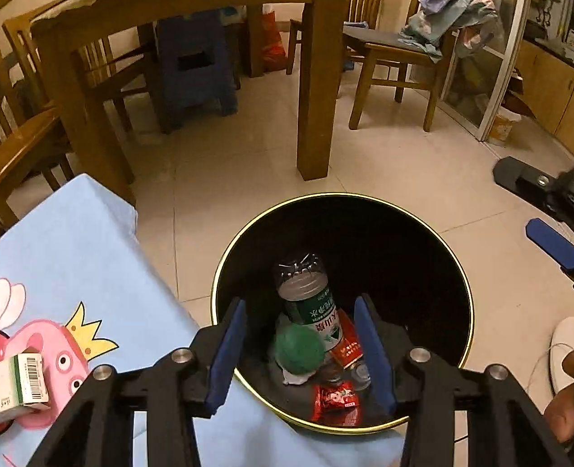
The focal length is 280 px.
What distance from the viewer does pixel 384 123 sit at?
1.301 metres

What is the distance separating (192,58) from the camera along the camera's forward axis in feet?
3.591

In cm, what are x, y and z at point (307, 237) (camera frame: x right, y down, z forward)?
(2.5, 0.4, 33.1)

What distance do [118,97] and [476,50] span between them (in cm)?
181.2

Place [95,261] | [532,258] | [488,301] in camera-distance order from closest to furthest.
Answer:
[95,261], [488,301], [532,258]

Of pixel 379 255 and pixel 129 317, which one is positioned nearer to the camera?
pixel 129 317

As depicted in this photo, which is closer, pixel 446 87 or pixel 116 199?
pixel 116 199

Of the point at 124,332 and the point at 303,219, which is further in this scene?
the point at 303,219

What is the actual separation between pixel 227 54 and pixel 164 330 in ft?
4.389

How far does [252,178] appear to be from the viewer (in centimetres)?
102.2

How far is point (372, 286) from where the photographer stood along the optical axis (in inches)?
14.42

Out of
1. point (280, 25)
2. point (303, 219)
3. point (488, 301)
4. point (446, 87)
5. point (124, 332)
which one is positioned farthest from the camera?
point (280, 25)

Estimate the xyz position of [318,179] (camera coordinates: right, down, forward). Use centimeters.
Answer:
(11.5, -19.9, 100.9)

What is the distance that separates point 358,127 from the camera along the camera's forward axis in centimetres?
126.0

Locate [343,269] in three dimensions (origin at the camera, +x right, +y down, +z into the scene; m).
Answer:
(0.076, 0.049, 0.368)

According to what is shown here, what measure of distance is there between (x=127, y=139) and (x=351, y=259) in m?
1.424

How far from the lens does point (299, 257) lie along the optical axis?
33.9 centimetres

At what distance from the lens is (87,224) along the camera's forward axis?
24.6 cm

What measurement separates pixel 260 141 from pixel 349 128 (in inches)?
17.27

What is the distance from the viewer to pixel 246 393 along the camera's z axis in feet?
0.502

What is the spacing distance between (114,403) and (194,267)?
0.761 m

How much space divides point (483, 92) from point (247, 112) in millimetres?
1377

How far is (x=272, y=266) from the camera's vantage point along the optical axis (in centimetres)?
33.1
